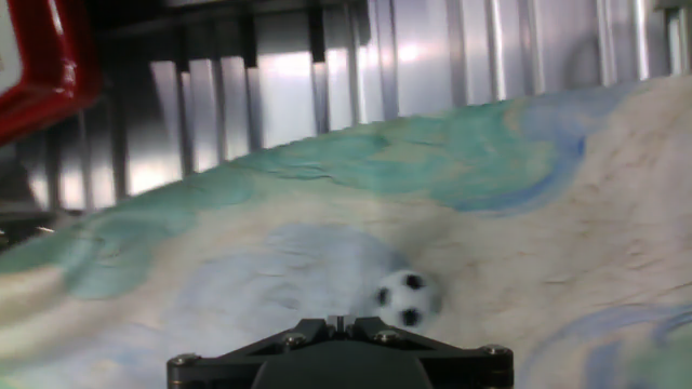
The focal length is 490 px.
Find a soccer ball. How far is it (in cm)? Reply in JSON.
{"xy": [407, 297], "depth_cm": 27.5}
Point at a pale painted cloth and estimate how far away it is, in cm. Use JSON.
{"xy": [520, 196], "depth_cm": 27.4}
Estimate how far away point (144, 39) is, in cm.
28.2
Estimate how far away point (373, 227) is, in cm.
27.6
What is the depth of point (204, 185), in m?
0.275
